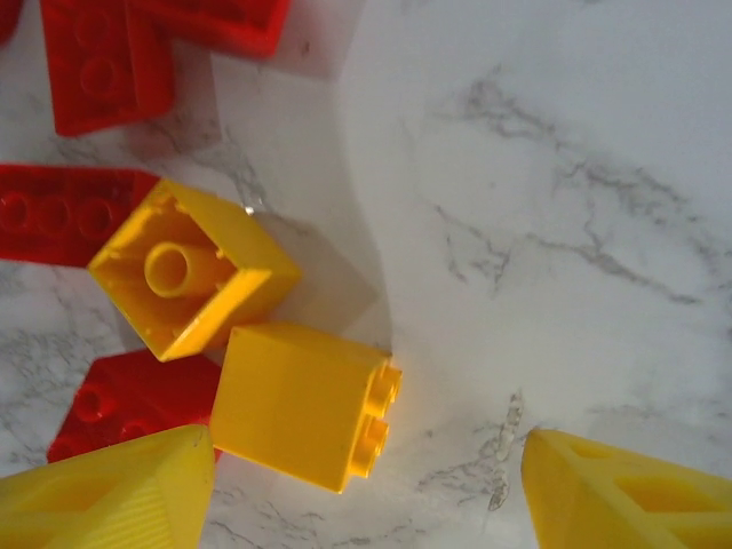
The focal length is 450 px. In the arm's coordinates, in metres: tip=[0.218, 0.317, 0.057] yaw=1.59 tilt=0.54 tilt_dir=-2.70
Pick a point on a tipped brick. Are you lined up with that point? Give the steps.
Tipped brick: pixel (303, 400)
Where the gripper would land: (404, 406)
Offset right in the picture ≈ -0.020 m
Offset up in the picture ≈ 0.007 m
Picture right, in the arm's axes = (cos(yaw), sin(yaw)) = (cos(1.59), sin(1.59)) = (-0.019, 1.000)
Picture up, in the arm's axes = (-sin(yaw), cos(yaw)) = (-1.000, -0.019)
Move = offset right * picture right + offset up * picture up = -0.020 * (-0.019, 1.000) + 0.007 * (-1.000, -0.019) = (-0.007, -0.020) m
New position = tip + move = (0.218, 0.317) + (-0.007, -0.020) = (0.211, 0.297) m
Length of the move = sqrt((-0.007)^2 + (-0.020)^2) = 0.021 m
Lined up (within 0.02 m)? 0.021 >= 0.02, so no
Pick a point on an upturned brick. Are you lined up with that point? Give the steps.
Upturned brick: pixel (183, 269)
Where the gripper would land: (404, 406)
Offset right in the picture ≈ -0.049 m
Offset up in the picture ≈ 0.039 m
Picture right, in the arm's axes = (cos(yaw), sin(yaw)) = (cos(1.59), sin(1.59)) = (-0.019, 1.000)
Picture up, in the arm's axes = (-sin(yaw), cos(yaw)) = (-1.000, -0.019)
Move = offset right * picture right + offset up * picture up = -0.049 * (-0.019, 1.000) + 0.039 * (-1.000, -0.019) = (-0.038, -0.050) m
New position = tip + move = (0.218, 0.317) + (-0.038, -0.050) = (0.180, 0.267) m
Length of the move = sqrt((-0.038)^2 + (-0.050)^2) = 0.063 m
Lined up (within 0.02 m)? 0.063 >= 0.02, so no
